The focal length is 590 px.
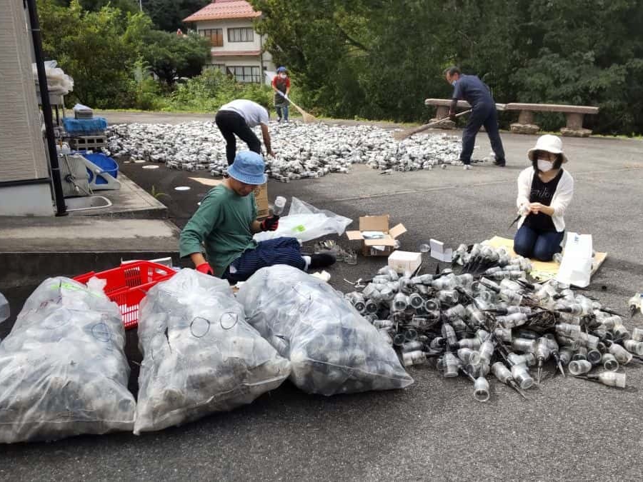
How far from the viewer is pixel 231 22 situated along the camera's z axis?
139ft

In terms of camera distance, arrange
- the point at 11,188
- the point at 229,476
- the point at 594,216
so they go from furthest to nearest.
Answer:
the point at 594,216 > the point at 11,188 > the point at 229,476

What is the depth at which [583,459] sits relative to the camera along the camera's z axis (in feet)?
9.21

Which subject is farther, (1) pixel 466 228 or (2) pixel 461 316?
(1) pixel 466 228

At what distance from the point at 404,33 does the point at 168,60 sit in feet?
63.5

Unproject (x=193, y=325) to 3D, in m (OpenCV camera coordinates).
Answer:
(-0.67, 0.44, 3.11)

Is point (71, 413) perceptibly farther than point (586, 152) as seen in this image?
No

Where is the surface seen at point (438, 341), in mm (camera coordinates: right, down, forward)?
(768, 662, 3868)

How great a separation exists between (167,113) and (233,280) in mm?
19799

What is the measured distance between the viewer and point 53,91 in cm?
709

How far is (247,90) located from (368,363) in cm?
3099

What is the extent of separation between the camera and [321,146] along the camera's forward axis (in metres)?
12.4

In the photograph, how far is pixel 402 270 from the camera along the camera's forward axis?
5.19 m

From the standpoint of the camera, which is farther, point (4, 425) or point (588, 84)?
point (588, 84)

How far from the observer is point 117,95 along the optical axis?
1050 inches

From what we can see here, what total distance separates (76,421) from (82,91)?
84.5 feet

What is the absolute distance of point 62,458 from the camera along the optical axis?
283 cm

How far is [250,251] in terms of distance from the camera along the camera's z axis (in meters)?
4.80

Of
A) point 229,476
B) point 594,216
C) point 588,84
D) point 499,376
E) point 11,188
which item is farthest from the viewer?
point 588,84

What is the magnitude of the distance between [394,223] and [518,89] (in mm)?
15910

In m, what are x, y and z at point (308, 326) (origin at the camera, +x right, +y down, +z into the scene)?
(-0.07, 0.47, 3.26)

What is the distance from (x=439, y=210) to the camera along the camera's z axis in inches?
301

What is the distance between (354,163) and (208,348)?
863 centimetres
